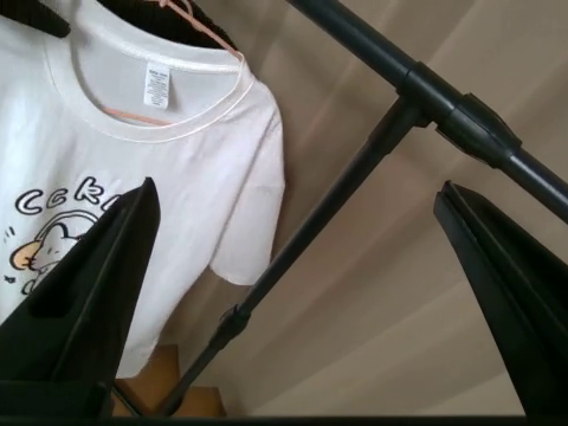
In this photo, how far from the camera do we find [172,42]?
1.643ft

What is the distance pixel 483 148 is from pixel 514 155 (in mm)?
20

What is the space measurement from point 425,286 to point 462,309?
0.060 m

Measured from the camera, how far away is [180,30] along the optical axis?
49.7 centimetres

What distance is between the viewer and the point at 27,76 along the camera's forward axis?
0.461 m

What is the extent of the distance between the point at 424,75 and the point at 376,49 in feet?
0.121

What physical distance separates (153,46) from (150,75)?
0.036 metres

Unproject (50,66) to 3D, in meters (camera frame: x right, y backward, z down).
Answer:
(-0.291, -0.463, -0.182)

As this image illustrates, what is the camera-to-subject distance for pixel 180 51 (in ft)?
1.668

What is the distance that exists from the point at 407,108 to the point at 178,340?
3.824ft

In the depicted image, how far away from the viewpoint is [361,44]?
26.8cm

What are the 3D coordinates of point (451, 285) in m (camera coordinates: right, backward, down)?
(0.248, -0.575, 0.108)

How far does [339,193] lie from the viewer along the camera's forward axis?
0.336 metres

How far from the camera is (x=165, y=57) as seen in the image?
510 mm

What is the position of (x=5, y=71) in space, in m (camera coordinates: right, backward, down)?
(-0.335, -0.444, -0.170)

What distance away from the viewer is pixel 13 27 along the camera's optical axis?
0.418m

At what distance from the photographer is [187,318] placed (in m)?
1.130
